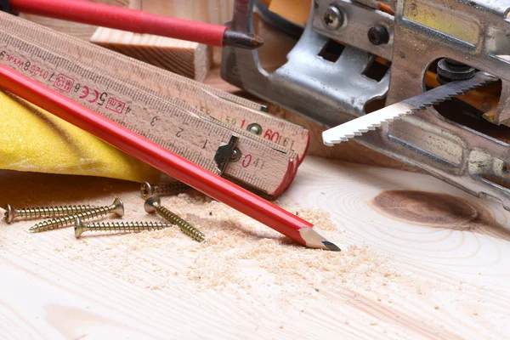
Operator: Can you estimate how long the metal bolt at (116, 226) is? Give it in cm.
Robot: It's 3.5 cm long.
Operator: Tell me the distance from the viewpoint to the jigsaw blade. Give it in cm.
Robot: It's 36.9 cm away.
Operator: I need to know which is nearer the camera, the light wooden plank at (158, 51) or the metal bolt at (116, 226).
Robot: The metal bolt sits closer.
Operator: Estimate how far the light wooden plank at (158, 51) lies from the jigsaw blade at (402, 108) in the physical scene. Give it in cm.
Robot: Straight line: 14.3 cm.
